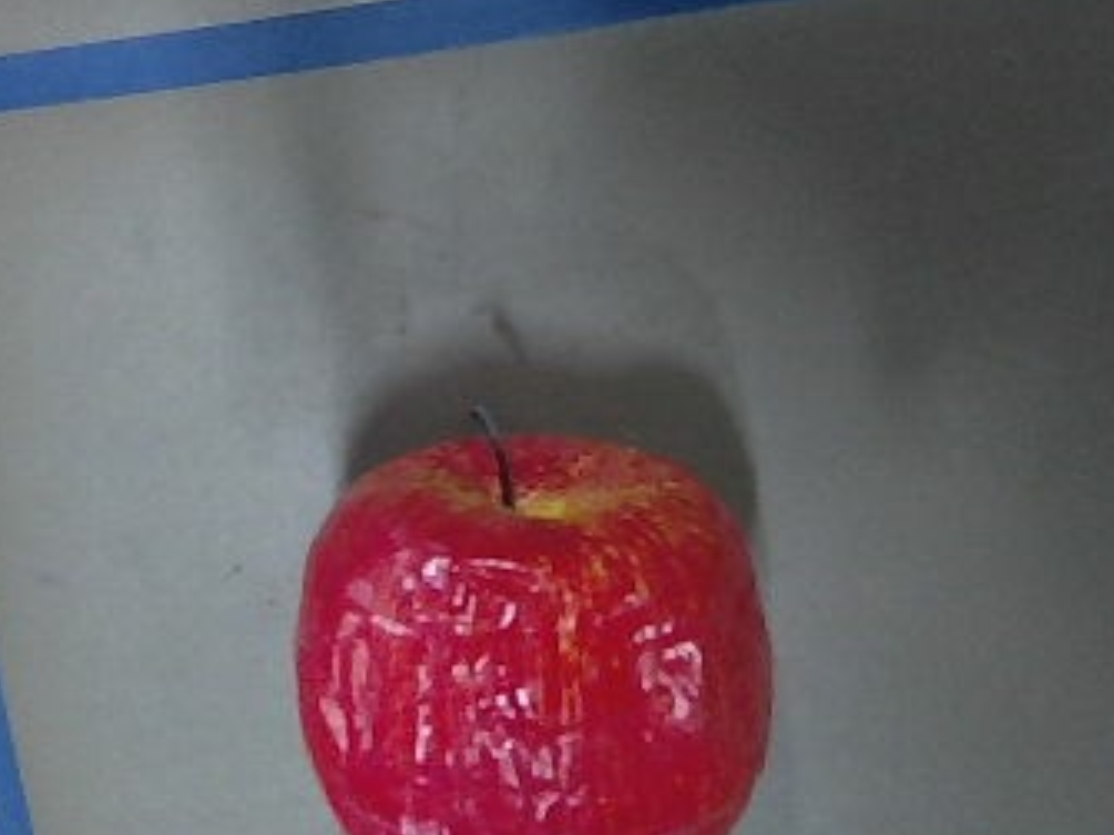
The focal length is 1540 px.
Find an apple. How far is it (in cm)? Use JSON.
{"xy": [533, 673], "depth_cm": 22.1}
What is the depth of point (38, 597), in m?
0.297
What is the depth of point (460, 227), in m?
0.274
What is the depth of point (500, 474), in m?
0.250
